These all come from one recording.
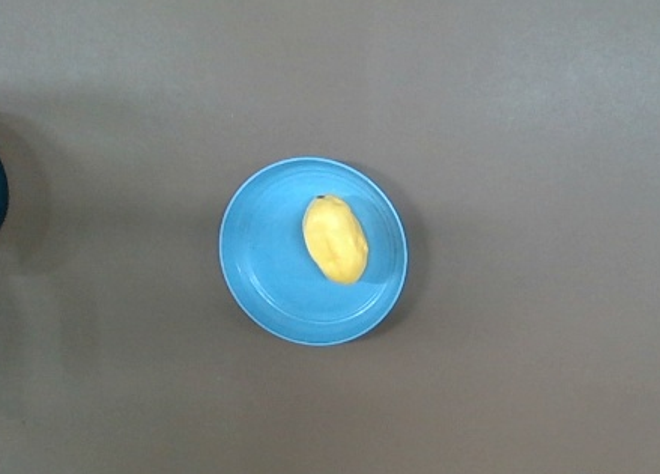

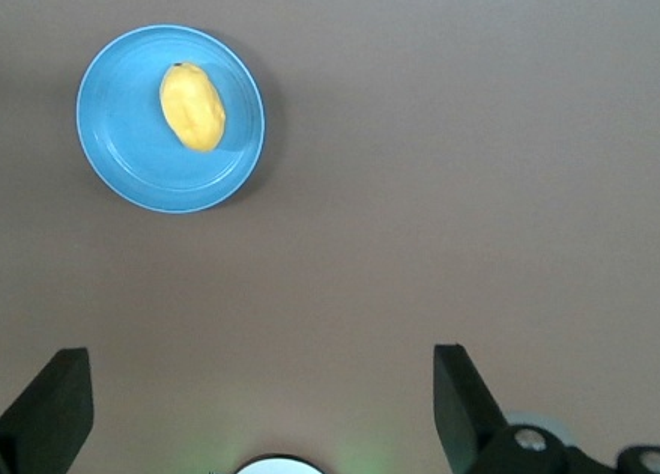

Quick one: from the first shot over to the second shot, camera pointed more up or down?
Down.

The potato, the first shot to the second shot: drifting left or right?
Left.

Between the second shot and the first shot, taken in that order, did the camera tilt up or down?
Up.

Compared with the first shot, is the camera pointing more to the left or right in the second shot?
Right.

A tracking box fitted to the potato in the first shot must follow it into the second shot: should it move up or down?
Up.

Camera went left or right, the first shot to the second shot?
Right.

